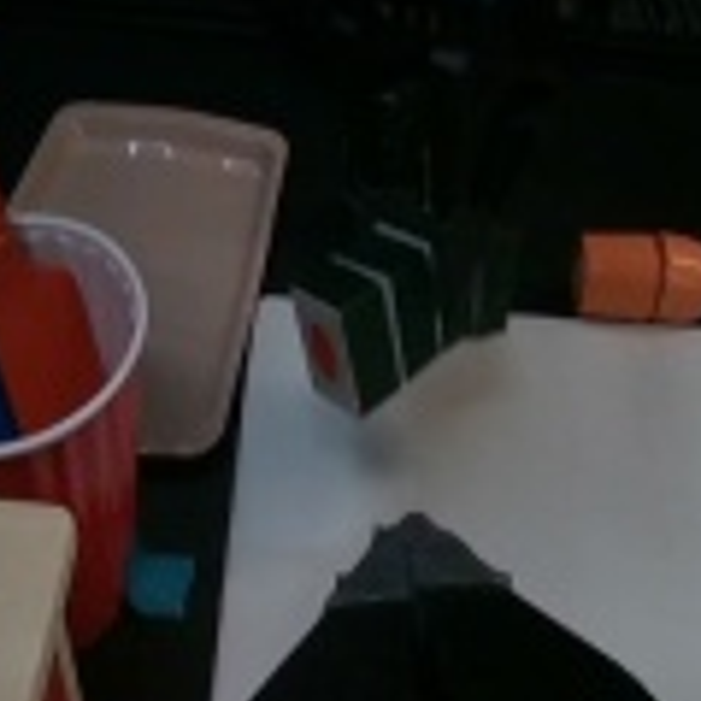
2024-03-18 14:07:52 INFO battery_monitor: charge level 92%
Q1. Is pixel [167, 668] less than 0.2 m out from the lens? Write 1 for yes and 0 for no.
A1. 0

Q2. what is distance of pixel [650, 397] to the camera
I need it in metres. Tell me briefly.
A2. The range from the camera to pixel [650, 397] is 0.440 m.

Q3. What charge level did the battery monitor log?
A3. The battery monitor logged a charge level of 92%.

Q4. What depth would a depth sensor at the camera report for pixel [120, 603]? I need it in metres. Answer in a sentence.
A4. From the look of it, pixel [120, 603] is 0.355 m from the camera.

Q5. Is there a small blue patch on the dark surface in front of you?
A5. Yes, there is.

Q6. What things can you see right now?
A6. A pinkish tray, a red cup, a white sheet, a dark green boxy object, an orange cylindrical object, a small blue piece, a pale wooden-looking object and a gripper.

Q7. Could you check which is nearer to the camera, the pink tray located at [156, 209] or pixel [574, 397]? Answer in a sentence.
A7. Comparing how far the pink tray located at [156, 209] and pixel [574, 397] are from the camera, the nearer is pixel [574, 397].

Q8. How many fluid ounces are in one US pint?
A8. There are 16 US fluid ounces in one US pint.

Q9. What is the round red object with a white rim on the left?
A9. It is a red plastic cup.

